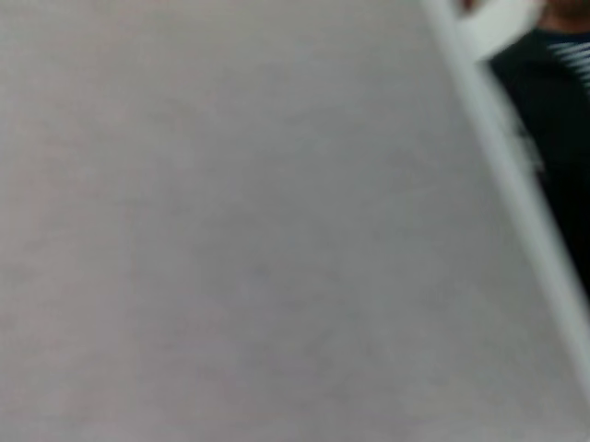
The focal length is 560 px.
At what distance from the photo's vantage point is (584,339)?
0.836 m

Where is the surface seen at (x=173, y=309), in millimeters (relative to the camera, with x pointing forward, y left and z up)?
(526, 107, -81)

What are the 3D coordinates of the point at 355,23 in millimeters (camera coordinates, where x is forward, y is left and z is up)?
(771, -91, 274)

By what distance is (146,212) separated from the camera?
541 mm

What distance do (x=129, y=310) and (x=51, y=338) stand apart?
0.067 metres

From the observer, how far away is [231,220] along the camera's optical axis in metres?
0.586

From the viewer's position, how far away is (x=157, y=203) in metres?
0.549

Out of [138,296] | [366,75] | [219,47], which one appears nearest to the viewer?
[138,296]

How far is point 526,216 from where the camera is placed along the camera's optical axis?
84.9 centimetres

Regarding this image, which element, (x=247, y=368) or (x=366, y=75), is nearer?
(x=247, y=368)

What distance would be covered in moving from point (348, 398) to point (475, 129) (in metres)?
0.455

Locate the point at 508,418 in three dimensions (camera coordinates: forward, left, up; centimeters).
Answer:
(69.9, -27.0, -24.1)

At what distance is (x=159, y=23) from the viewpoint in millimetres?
618

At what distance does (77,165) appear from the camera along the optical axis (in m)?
0.522

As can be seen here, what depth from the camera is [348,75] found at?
73.5 cm

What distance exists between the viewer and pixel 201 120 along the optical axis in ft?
1.984

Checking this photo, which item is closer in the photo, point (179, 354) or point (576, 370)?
point (179, 354)

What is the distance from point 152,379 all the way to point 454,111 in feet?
1.857

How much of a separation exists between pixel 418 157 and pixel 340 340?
28.5 centimetres

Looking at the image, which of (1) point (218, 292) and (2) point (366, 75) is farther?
(2) point (366, 75)

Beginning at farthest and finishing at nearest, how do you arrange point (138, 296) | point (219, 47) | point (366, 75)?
point (366, 75)
point (219, 47)
point (138, 296)

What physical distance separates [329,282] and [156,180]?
0.218m

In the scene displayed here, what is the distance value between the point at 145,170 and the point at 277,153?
0.158 m
